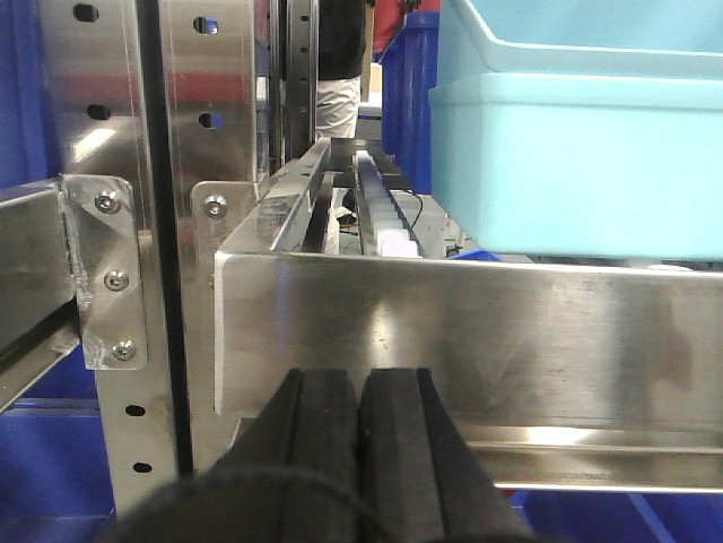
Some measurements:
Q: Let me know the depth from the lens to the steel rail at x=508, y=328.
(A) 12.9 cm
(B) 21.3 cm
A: B
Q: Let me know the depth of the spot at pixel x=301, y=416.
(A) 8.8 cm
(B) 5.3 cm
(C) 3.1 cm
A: A
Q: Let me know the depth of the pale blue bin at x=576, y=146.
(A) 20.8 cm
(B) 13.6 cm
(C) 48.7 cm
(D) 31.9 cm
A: D
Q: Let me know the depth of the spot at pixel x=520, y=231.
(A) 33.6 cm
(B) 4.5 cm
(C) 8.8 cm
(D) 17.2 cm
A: A
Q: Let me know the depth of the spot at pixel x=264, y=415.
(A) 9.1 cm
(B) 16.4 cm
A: A
